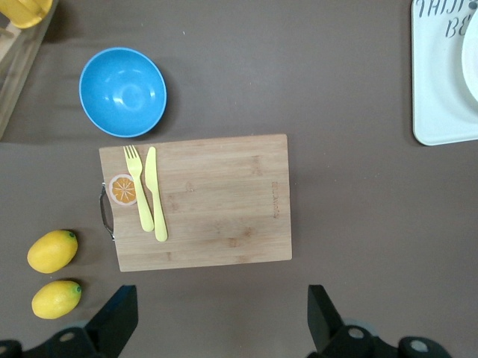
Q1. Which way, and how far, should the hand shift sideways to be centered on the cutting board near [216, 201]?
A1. Approximately 3.4 cm left.

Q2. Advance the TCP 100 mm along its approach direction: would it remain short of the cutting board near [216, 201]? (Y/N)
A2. Y.

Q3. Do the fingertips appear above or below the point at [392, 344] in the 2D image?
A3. In the 2D image, the fingertips are above the point at [392, 344].

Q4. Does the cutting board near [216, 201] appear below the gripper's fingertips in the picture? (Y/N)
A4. N.

